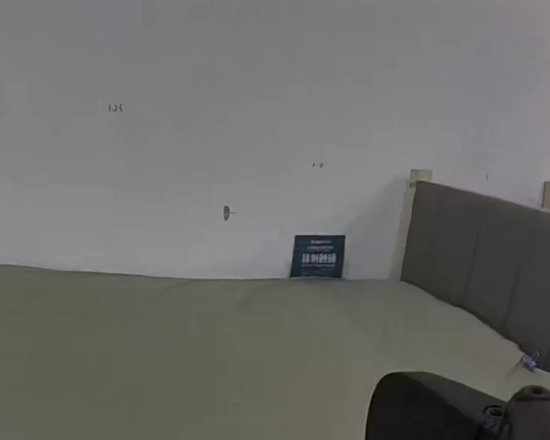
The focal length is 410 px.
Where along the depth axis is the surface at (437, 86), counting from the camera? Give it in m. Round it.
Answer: Around 1.31 metres.
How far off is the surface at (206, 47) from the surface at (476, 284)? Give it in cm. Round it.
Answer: Around 95 centimetres.
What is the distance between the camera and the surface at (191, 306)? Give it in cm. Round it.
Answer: Around 93 centimetres.
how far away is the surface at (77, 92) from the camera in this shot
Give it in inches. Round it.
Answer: Around 38 inches.
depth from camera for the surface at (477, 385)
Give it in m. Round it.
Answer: Around 0.67 metres.
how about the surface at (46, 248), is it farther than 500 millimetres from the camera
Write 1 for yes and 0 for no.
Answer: 1
